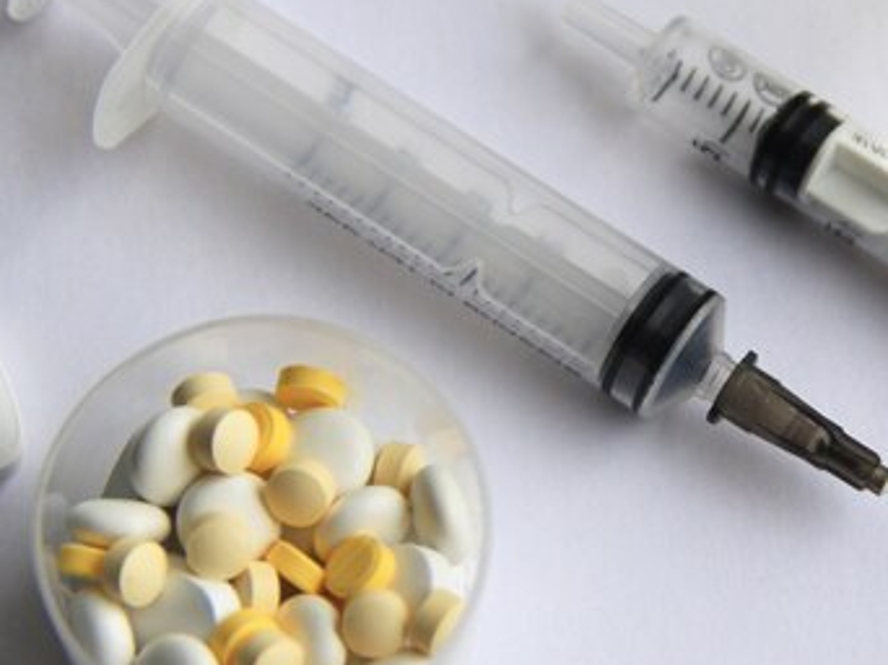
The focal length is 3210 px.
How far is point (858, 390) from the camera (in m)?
0.30
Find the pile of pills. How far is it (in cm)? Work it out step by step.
Location: (266, 559)
Endpoints: (58, 570), (473, 539)
Apparent span = sqrt((473 - 58)^2 + (570 - 539)^2) = 416 px
True span: about 3.6 cm
Distance from the camera = focal length * true span / apparent span = 3210 * 3.6 / 416 = 27.8 cm
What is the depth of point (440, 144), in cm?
30.0
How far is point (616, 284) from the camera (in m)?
0.29
